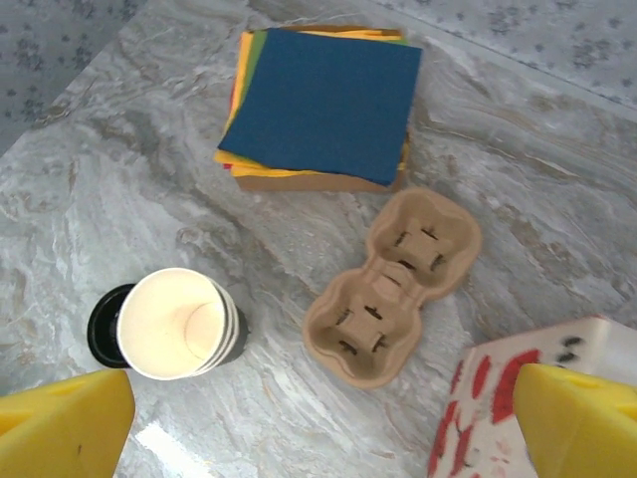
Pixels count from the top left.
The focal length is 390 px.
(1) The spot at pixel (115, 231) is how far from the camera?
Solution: 49.8 cm.
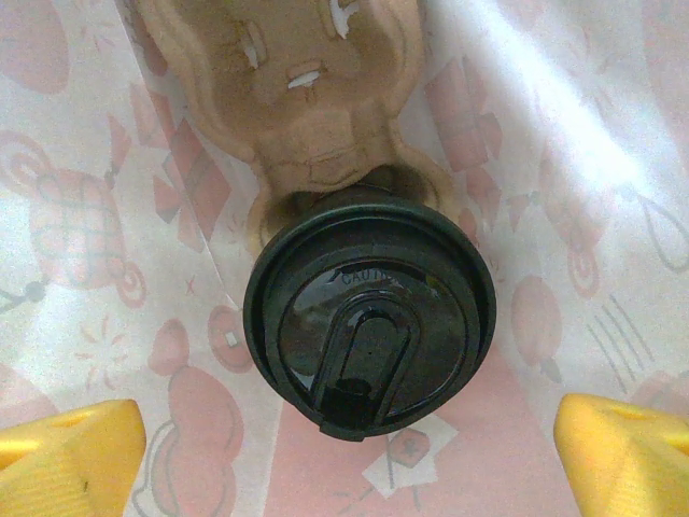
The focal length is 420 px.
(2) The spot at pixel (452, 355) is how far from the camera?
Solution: 13.9 cm.
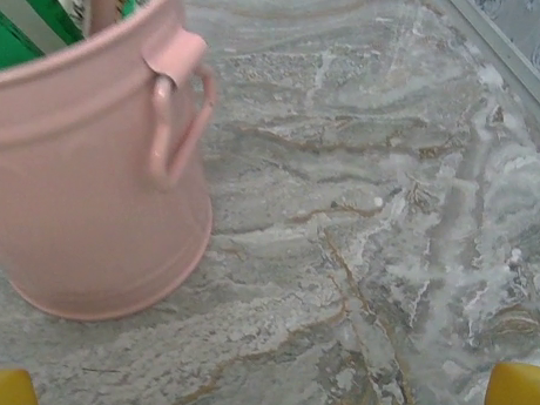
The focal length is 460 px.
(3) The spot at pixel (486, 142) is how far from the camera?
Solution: 24.5 cm.
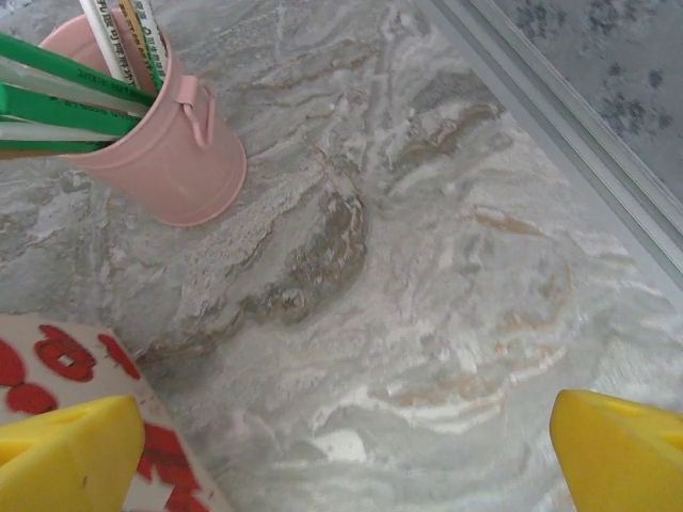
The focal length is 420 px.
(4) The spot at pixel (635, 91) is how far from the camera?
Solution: 30.6 cm.
